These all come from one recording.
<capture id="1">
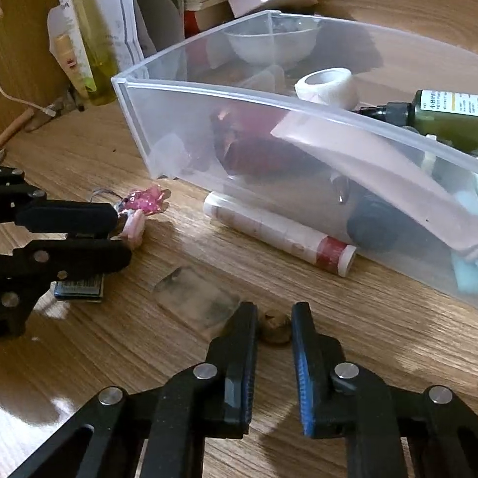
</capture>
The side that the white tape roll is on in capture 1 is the right.
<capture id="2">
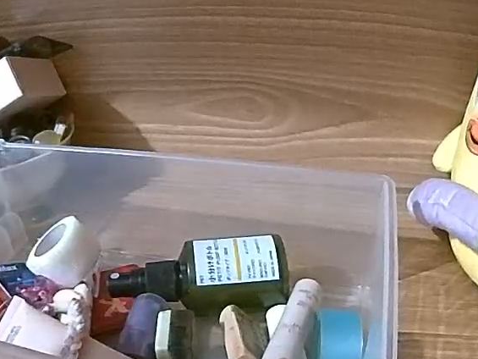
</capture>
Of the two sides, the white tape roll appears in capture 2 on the left.
